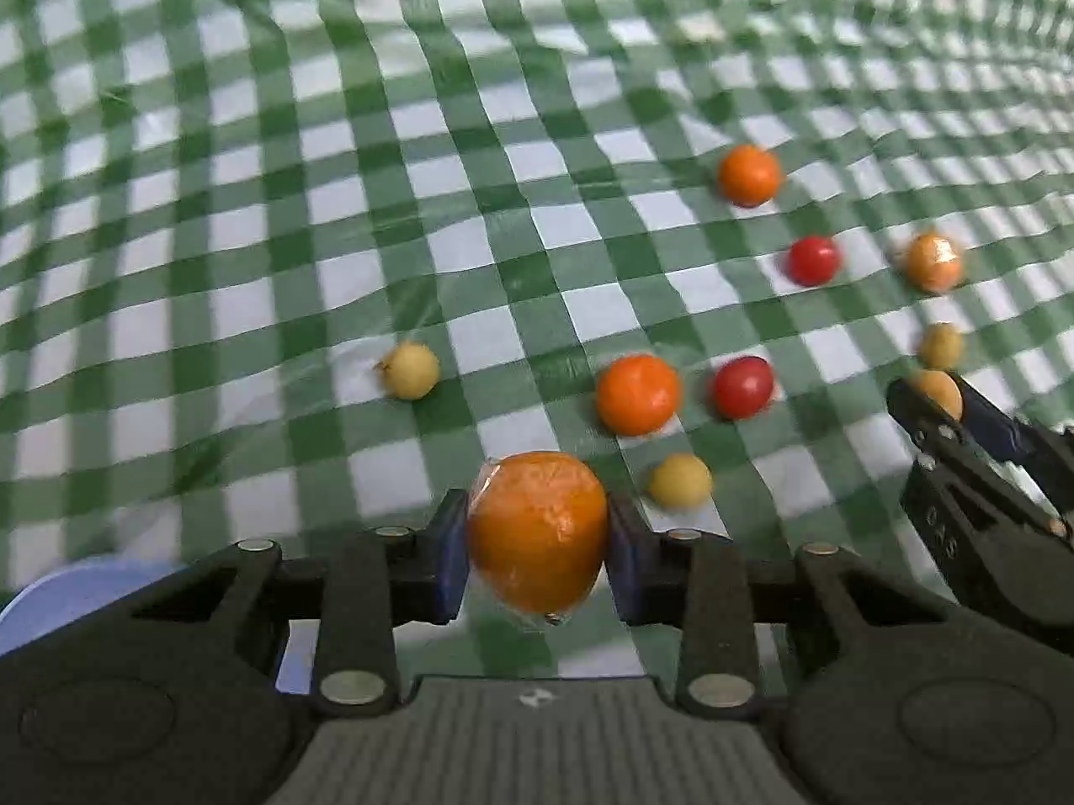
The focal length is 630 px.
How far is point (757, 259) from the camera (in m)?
0.343
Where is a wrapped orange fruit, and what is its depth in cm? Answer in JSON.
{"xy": [538, 542], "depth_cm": 12.7}
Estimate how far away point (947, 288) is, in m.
0.337
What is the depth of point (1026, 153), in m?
0.440
